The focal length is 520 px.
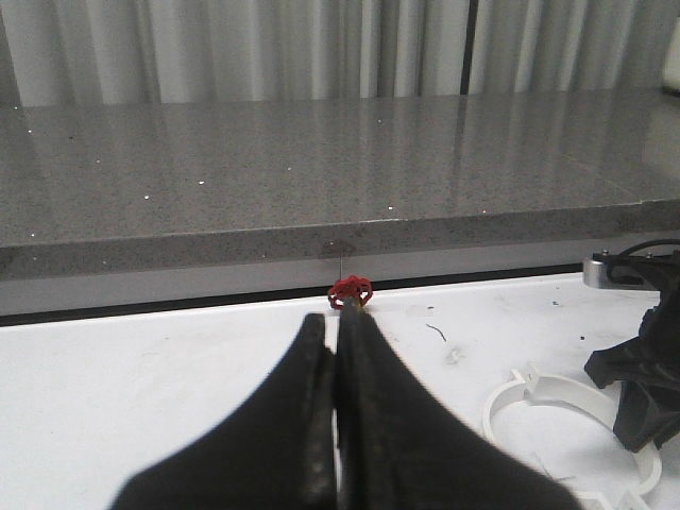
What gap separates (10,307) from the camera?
0.577 m

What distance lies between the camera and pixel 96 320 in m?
0.585

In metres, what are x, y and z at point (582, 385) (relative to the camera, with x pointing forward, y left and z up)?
(0.458, -0.211, -0.134)

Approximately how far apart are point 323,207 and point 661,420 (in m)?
0.393

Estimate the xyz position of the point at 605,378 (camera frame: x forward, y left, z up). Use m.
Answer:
(0.365, -0.183, -0.102)

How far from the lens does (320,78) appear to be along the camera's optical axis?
3.792ft

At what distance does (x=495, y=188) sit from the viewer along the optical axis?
68.5cm

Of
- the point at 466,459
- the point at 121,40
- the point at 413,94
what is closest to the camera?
the point at 466,459

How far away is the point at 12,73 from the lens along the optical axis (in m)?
1.069

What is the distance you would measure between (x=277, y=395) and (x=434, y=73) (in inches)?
47.67

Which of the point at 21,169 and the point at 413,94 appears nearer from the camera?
the point at 21,169

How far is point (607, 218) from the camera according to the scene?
2.111 ft

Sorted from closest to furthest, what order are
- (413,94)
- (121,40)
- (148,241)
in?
(148,241) → (121,40) → (413,94)

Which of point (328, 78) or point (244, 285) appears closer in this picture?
point (244, 285)

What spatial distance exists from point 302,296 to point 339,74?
2.324 ft

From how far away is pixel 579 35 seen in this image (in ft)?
3.967

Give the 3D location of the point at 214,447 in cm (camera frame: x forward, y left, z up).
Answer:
(6.7, 1.6, -2.8)

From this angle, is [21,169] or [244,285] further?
[21,169]

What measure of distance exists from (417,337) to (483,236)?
157mm

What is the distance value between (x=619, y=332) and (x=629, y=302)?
2.65 inches

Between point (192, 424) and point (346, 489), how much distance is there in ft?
1.335

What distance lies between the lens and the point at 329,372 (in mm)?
103

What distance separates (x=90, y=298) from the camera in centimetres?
58.7
